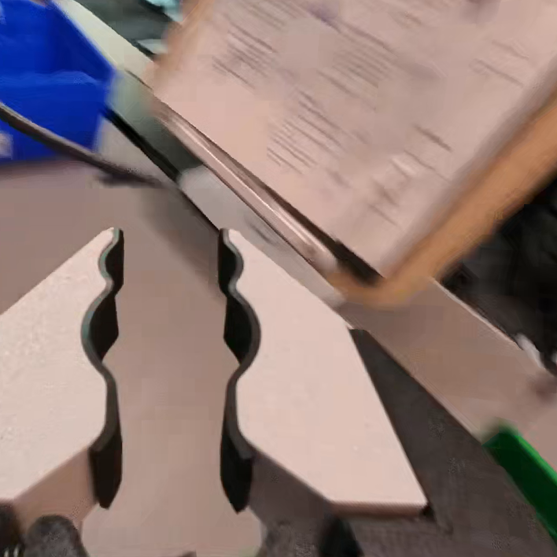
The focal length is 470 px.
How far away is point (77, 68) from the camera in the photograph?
0.536m

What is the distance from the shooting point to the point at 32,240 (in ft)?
1.354

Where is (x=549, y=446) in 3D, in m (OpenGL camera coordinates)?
(0.234, -0.155, -0.502)

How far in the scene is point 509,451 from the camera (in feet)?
1.141

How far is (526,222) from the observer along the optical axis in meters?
2.186

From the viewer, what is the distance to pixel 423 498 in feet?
0.230

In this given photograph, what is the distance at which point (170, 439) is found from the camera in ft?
1.136

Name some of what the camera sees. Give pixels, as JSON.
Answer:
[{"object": "blue bin", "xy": [37, 79]}]

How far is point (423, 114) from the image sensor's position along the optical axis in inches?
14.99

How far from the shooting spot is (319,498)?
0.067 meters
